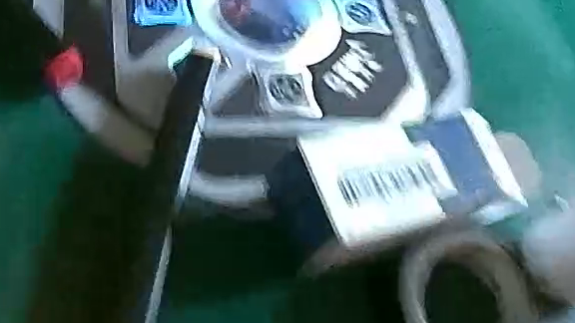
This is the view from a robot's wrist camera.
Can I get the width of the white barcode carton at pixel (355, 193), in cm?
3.9 cm

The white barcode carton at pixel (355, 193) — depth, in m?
0.180 m

